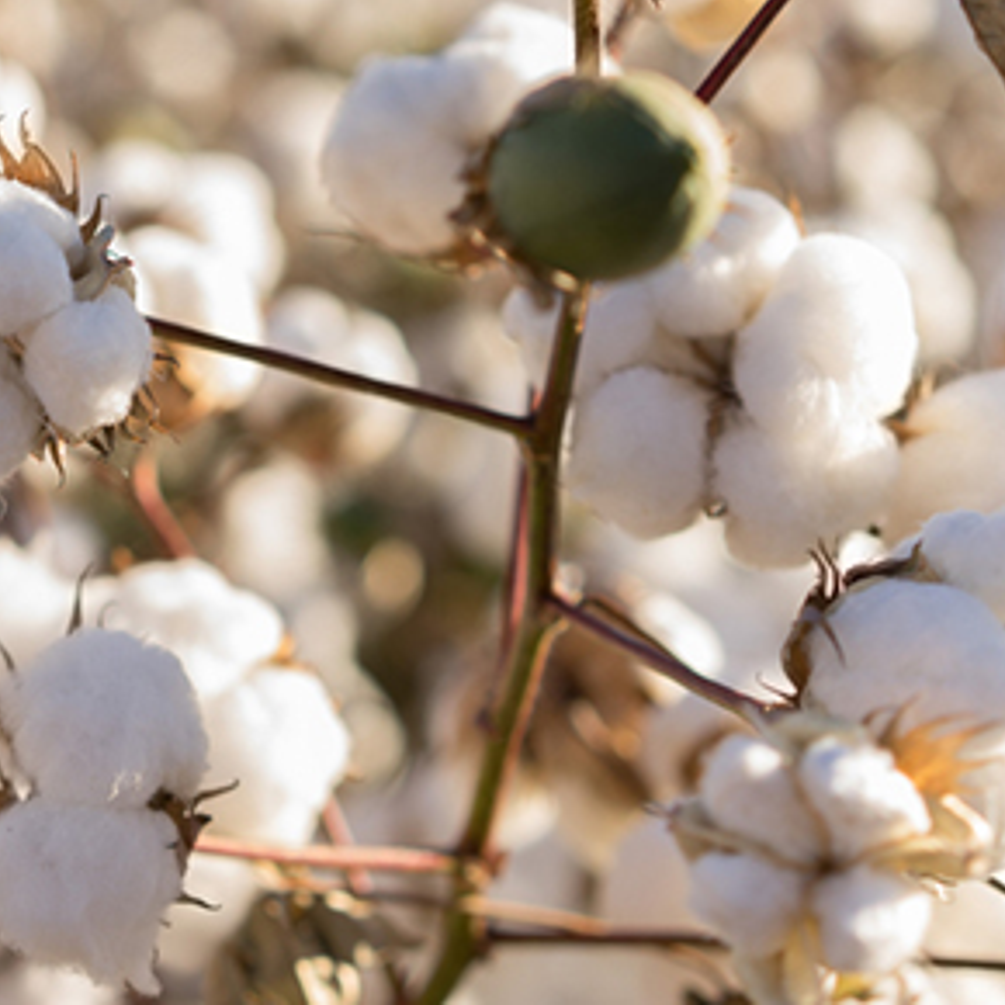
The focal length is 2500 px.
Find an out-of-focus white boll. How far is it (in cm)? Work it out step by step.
Location: (431, 126)
Endpoints: (348, 216), (535, 12)
Span in pixels = √((535 - 348)² + (216 - 12)²) = 277 px
Physical span ≈ 5.2 cm
Distance = focal length · physical span / span in pixels = 2500 · 5.2 / 277 = 46.9 cm
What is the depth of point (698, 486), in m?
0.43
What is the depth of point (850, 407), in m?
0.42
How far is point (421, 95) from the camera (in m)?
0.47
